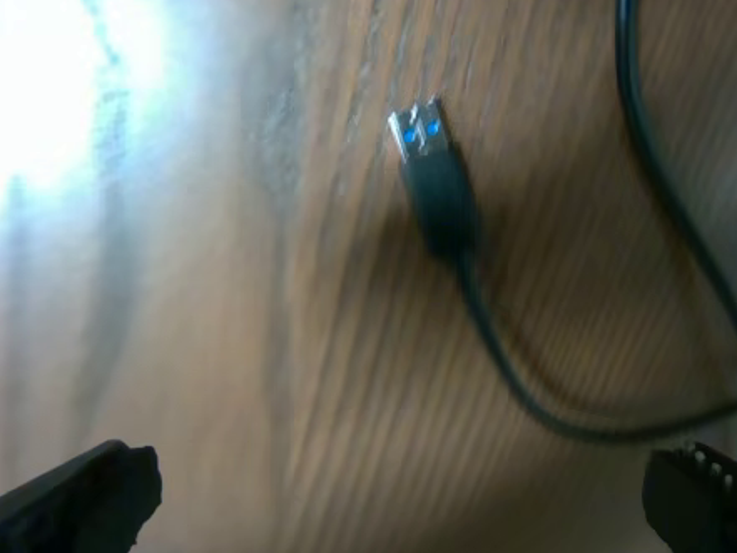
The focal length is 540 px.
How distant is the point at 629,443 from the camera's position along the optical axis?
0.19 meters

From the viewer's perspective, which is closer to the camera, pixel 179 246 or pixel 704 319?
pixel 179 246

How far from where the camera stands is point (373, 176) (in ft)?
0.47

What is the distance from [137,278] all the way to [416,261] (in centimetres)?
7.6

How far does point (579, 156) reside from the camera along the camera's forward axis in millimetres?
145

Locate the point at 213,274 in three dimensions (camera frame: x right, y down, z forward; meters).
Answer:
(-0.042, 0.000, 0.152)

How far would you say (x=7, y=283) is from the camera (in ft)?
0.49

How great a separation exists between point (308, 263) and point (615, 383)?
0.363 feet

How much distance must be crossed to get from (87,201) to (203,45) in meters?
0.05

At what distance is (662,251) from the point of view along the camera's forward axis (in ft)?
0.52

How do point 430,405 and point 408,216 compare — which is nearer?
point 408,216

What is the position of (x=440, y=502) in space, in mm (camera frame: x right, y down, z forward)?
(26, 82, 195)

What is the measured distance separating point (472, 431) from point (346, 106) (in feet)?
0.37

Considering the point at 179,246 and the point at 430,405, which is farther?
the point at 430,405

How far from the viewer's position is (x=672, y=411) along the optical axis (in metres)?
0.18

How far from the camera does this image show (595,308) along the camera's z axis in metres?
0.17

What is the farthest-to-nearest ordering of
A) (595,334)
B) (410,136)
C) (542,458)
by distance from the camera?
(542,458), (595,334), (410,136)

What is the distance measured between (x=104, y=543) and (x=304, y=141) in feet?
0.31

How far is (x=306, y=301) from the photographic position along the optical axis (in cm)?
15.8

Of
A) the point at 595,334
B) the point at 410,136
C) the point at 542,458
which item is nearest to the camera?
the point at 410,136

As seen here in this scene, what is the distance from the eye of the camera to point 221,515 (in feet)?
0.62

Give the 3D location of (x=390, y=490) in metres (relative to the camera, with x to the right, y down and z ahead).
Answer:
(0.008, 0.076, 0.190)

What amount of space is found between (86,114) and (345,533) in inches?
6.23
